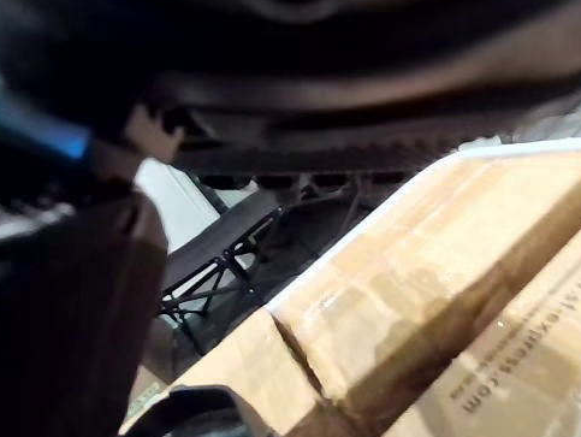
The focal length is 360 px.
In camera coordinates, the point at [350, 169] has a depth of 7.6 centimeters.
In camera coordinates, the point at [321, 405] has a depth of 21.0 centimeters.
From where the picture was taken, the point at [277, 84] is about 5.2 centimeters away.
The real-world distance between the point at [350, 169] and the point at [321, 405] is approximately 18.0 centimeters.
